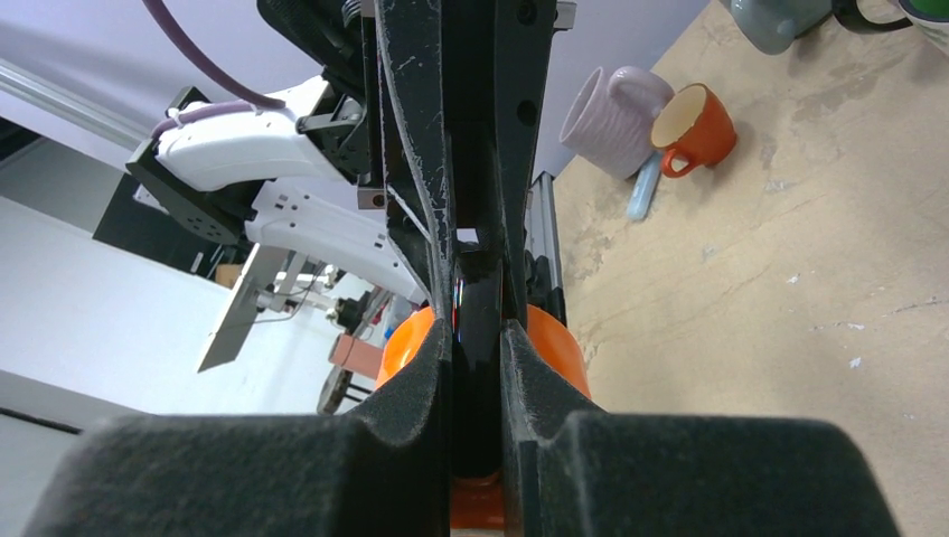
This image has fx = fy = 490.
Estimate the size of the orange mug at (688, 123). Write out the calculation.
True size ≈ 7.0 cm
Opposite edges: (677, 93), (703, 164)
Size in pixels = √((703 − 677)² + (164 − 93)²) = 76 px
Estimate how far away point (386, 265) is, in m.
0.536
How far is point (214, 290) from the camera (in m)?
3.203
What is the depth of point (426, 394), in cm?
8.6
